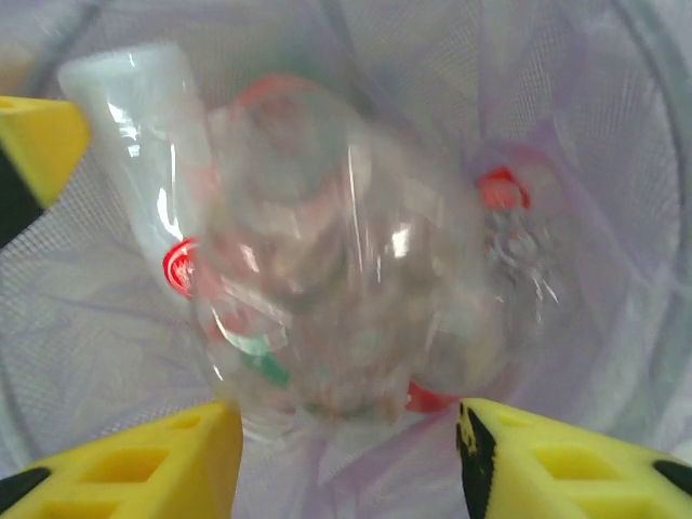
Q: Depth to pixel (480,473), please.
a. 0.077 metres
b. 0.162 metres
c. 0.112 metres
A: a
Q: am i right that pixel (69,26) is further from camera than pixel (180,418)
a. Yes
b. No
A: a
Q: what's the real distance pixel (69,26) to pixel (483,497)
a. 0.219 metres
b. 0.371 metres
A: a
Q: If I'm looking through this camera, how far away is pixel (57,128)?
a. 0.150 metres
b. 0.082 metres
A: a
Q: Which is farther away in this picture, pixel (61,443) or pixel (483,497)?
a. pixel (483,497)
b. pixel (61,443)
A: b
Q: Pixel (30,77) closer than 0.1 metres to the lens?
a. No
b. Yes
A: a
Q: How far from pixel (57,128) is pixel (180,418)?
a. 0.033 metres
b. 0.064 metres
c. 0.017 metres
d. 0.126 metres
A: d
